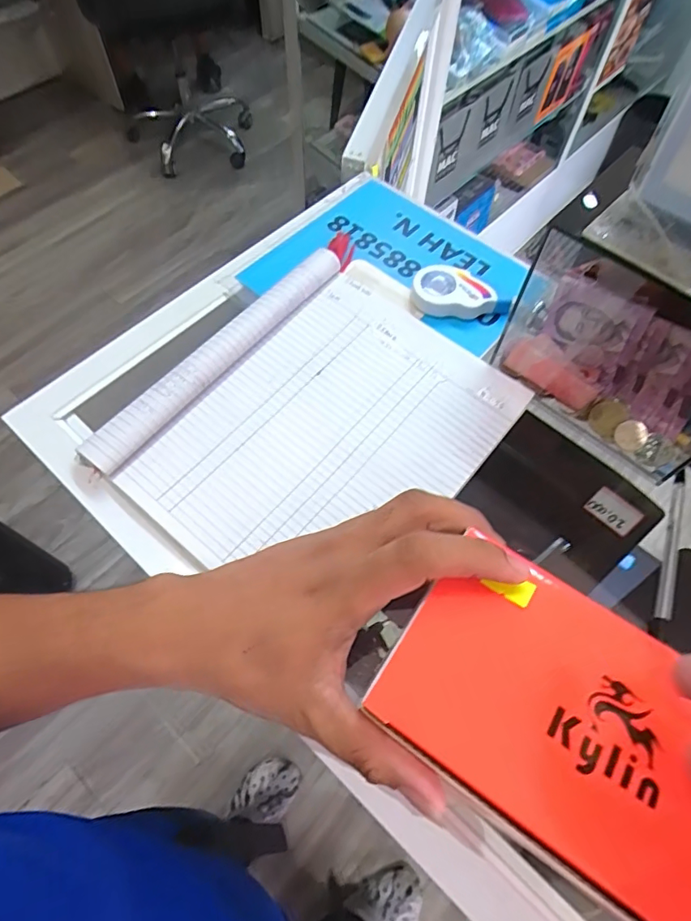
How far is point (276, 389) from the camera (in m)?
0.353
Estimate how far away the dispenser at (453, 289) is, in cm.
42.6
